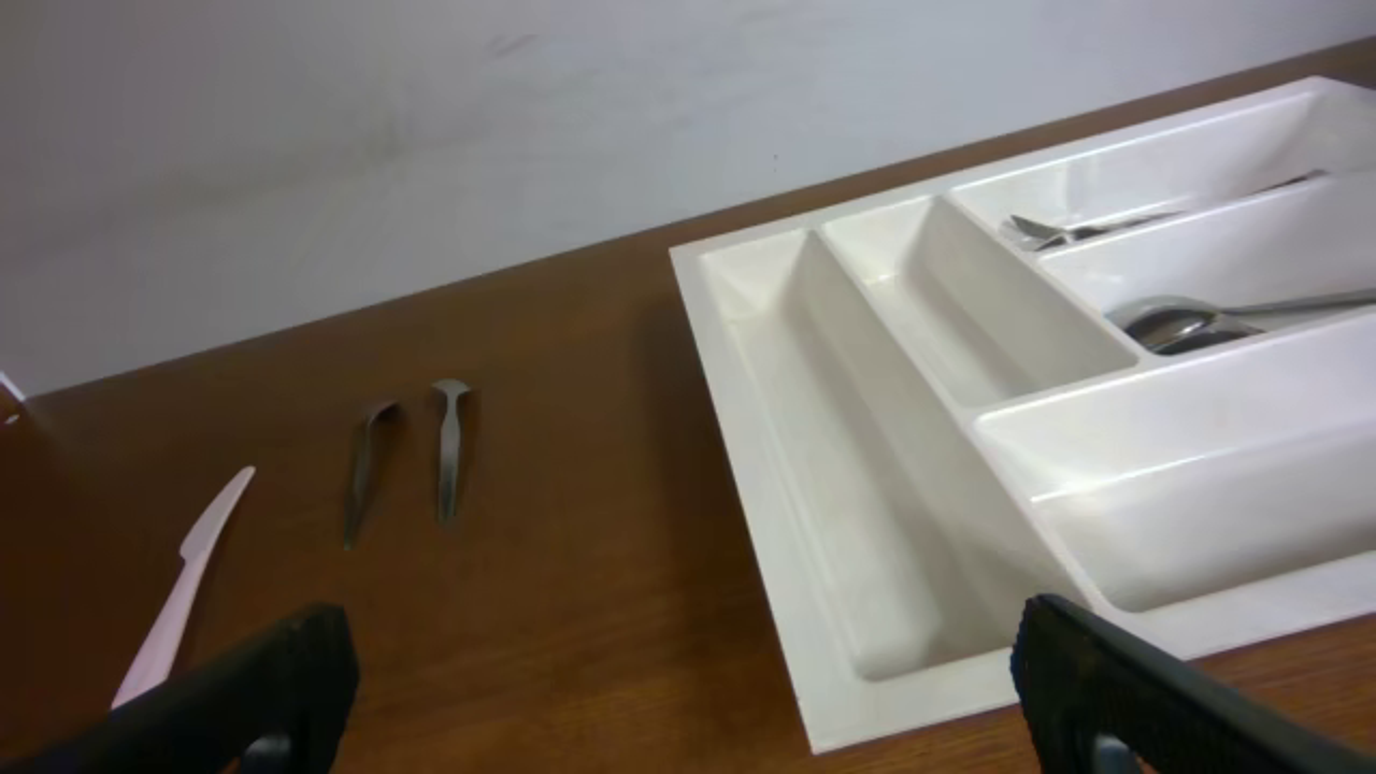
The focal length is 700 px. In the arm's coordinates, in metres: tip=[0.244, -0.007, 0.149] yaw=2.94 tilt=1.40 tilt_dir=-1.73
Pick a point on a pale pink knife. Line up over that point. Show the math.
Pale pink knife: pixel (151, 667)
Where the gripper would land: below the picture
Error right in the picture ≈ -0.297 m
Error up in the picture ≈ 0.129 m
Picture right, in the arm's axes = (cos(yaw), sin(yaw)) = (cos(2.94), sin(2.94)) = (-0.980, 0.200)
Picture up, in the arm's axes = (-sin(yaw), cos(yaw)) = (-0.200, -0.980)
Move = error right × picture right + error up × picture up = -0.297 × (-0.980, 0.200) + 0.129 × (-0.200, -0.980) = (0.265, -0.186) m
Target = tip + move = (0.244, -0.007) + (0.265, -0.186) = (0.509, -0.193) m
Distance to move = √(0.265² + (-0.186)²) = 0.324 m
Already lined up (within 0.02 m)? 0.324 ≥ 0.02, so no
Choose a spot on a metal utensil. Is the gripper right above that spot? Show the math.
Metal utensil: pixel (452, 388)
Where the gripper would land: below the picture
Error right in the picture ≈ -0.195 m
Error up in the picture ≈ 0.317 m
Picture right, in the arm's axes = (cos(yaw), sin(yaw)) = (cos(2.94), sin(2.94)) = (-0.980, 0.200)
Picture up, in the arm's axes = (-sin(yaw), cos(yaw)) = (-0.200, -0.980)
Move = error right × picture right + error up × picture up = -0.195 × (-0.980, 0.200) + 0.317 × (-0.200, -0.980) = (0.128, -0.350) m
Target = tip + move = (0.244, -0.007) + (0.128, -0.350) = (0.372, -0.357) m
Distance to move = √(0.128² + (-0.350)²) = 0.373 m
Lined up (within 0.02 m)? 0.373 ≥ 0.02, so no
